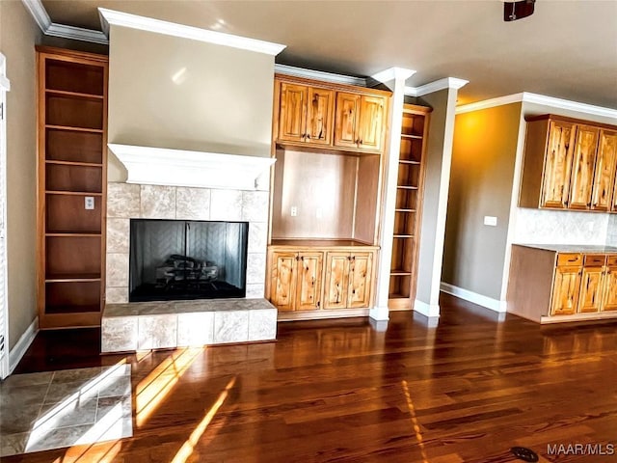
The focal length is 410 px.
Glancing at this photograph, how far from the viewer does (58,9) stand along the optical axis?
3.44 metres

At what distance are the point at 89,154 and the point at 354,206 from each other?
2.98 meters

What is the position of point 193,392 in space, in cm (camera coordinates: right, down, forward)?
(-79, 110, 283)

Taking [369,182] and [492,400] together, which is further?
[369,182]

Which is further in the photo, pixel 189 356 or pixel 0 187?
pixel 189 356

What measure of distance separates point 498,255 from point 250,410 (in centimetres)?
413

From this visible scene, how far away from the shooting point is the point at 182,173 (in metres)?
3.63

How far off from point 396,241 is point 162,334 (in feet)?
10.4

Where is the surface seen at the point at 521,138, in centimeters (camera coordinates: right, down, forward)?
(272, -119, 528)

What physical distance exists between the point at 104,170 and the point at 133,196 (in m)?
0.41

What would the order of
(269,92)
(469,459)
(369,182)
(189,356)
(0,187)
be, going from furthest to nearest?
(369,182), (269,92), (189,356), (0,187), (469,459)

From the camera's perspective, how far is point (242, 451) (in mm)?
2215

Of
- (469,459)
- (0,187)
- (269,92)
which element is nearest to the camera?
(469,459)

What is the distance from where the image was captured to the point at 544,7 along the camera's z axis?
284cm

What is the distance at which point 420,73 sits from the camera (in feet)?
15.1

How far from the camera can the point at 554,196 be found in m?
5.20

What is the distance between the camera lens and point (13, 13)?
9.60 feet

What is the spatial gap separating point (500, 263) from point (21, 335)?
529 cm

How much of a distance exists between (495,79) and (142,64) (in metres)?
3.72

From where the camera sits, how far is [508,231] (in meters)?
5.36

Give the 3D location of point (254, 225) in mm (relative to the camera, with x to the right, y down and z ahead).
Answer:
(-527, -62, 4059)

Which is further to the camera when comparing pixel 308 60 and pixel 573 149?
pixel 573 149

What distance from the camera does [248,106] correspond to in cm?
398
